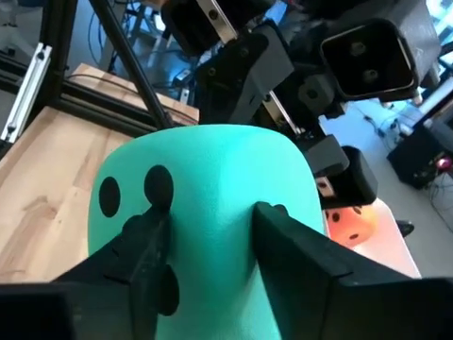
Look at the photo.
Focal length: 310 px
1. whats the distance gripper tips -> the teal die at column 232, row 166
0.023 m
